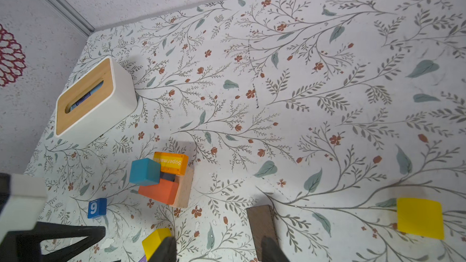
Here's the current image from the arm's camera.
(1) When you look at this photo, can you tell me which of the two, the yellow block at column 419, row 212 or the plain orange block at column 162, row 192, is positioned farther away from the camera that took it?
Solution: plain orange block
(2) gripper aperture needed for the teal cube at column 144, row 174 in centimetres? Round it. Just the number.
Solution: 4
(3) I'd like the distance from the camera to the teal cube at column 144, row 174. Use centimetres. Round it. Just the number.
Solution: 24
